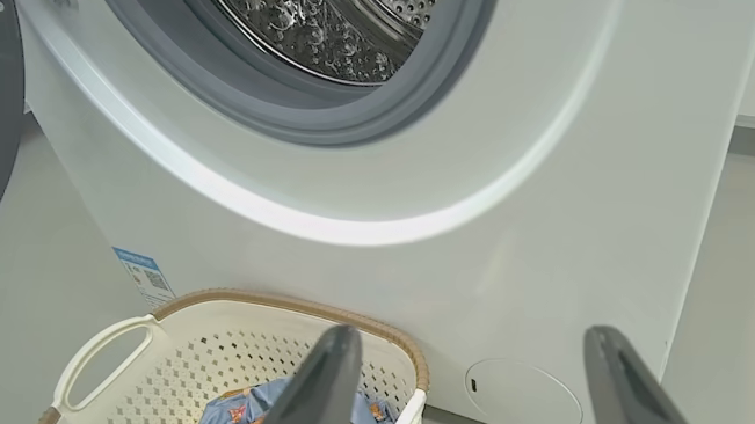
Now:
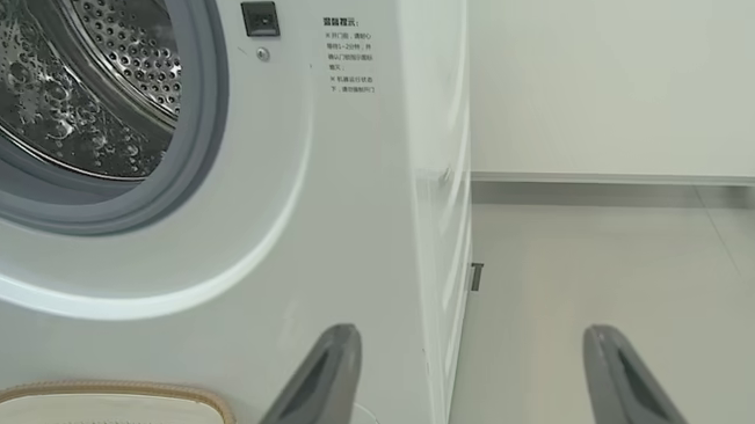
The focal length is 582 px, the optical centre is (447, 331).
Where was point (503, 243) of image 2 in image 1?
[733, 201]
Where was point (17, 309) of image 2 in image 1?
[227, 213]
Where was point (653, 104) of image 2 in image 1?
out of view
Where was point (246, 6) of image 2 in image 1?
out of view
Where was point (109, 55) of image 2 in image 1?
out of view
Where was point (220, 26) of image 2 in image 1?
out of view
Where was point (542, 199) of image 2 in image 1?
out of view
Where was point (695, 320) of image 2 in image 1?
out of view
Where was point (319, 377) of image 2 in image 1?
on the gripper
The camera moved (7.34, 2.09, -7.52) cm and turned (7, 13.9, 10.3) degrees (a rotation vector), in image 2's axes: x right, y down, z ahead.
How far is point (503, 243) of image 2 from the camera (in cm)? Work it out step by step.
In image 1: (733, 201)
Lens distortion: small
Without the rotation = (733, 201) rotated by (-7, -13.9, -10.3) degrees = (552, 249)
Disparity in x = 552 - 503 = 49 px
Pixels from centre = 552 - 447 = 105 px
Depth = (focal length × move right - pixels from centre × move ahead) / disparity = (582 × 7.34 - 105 × (-7.52)) / 49 = (4271.88 - (-789.6)) / 49 = 5061.48 / 49 = 103.3 cm
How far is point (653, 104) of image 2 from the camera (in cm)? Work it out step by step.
In image 1: out of view, so can't triangulate
Depth ≈ 98.0 cm
